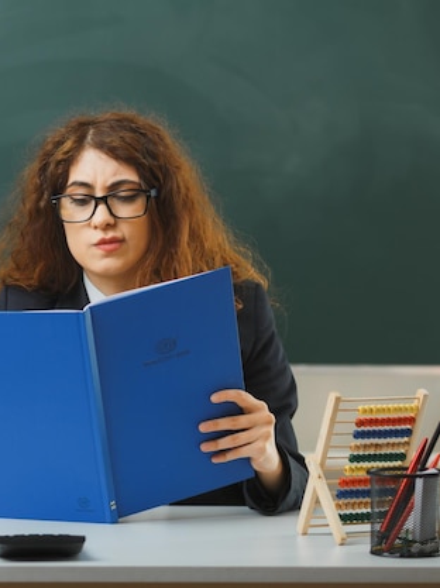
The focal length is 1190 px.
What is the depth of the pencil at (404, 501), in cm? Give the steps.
Edge pixels: (428, 446), (382, 546)
True span parallel to the image plane: about 14.0 cm
Span in the image = sqrt((428 - 382)^2 + (546 - 446)^2) = 110 px
Depth = focal length * true span / span in the image = 1190 * 14.0 / 110 = 151.5 cm
